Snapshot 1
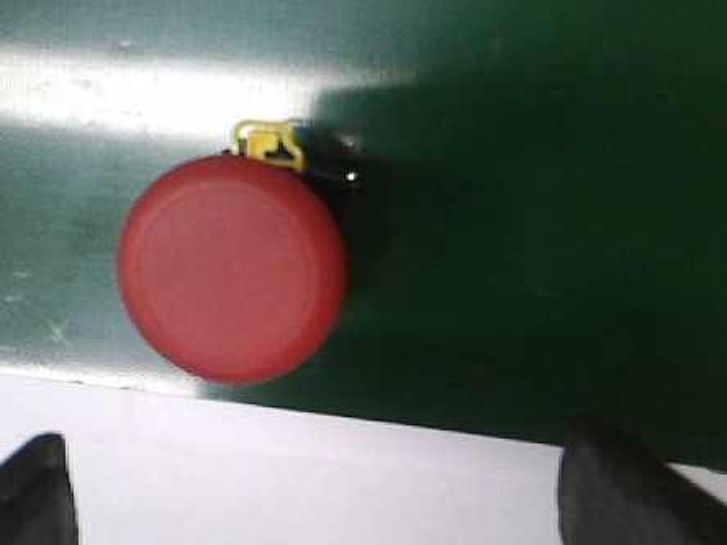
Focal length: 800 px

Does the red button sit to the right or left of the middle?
Left

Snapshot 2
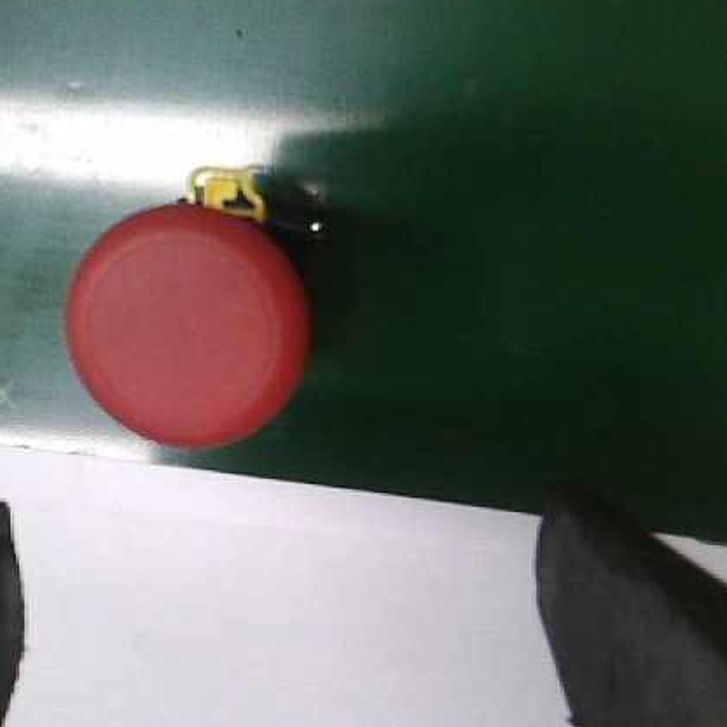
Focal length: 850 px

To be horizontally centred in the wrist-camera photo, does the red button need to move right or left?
Right

